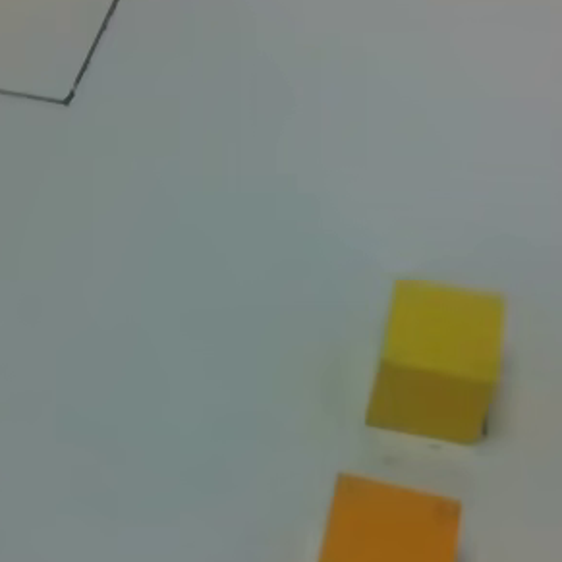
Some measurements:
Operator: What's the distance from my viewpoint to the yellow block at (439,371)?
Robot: Looks like 40.2 cm.
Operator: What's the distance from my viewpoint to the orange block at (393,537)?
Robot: Looks like 36.3 cm.
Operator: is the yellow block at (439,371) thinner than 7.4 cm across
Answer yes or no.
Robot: yes
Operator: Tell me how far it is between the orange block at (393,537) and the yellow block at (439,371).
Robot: roughly 6.9 cm
